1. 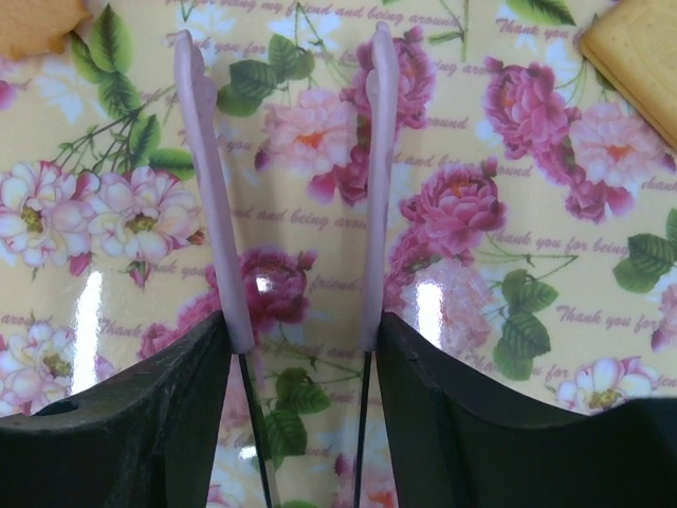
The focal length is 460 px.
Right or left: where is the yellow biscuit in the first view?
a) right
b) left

a) right

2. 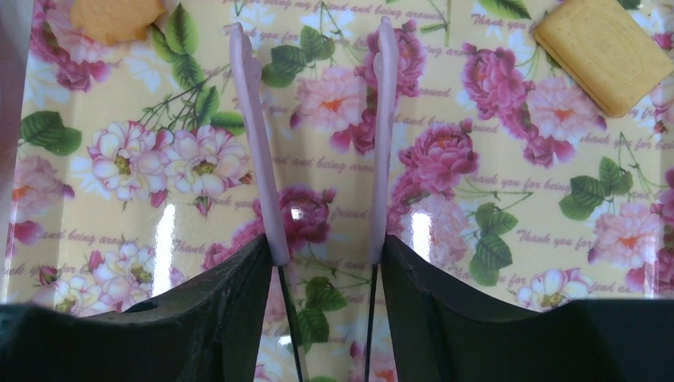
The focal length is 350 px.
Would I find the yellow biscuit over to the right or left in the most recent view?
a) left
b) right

b) right

